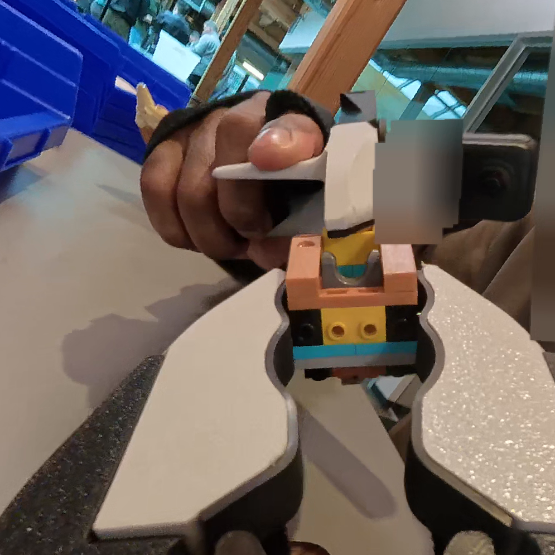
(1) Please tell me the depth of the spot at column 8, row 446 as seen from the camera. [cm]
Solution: approx. 18.1 centimetres
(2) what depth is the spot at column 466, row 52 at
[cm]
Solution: approx. 415.5 centimetres
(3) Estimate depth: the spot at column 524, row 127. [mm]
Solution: approx. 3915 millimetres
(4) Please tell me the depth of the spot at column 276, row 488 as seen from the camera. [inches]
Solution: approx. 2.7 inches
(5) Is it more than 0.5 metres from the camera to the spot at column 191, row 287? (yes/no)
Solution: no
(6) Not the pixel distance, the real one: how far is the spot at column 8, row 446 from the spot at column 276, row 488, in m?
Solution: approx. 0.149 metres
